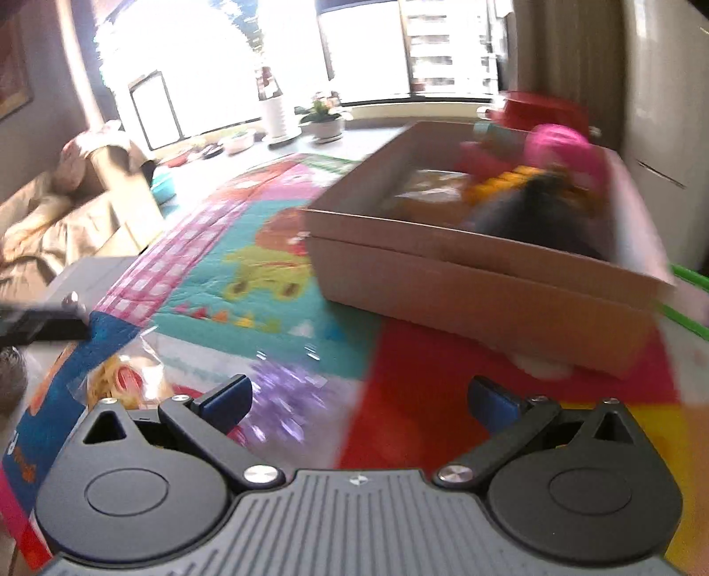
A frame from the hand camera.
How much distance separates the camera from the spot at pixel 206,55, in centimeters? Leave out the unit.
226.1

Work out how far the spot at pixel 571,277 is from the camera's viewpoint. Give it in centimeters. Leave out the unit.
12.3

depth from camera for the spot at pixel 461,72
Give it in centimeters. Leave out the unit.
204.1

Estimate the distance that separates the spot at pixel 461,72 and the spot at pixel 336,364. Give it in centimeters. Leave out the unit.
270.3

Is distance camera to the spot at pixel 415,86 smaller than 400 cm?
Yes

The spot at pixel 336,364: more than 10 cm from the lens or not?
Yes

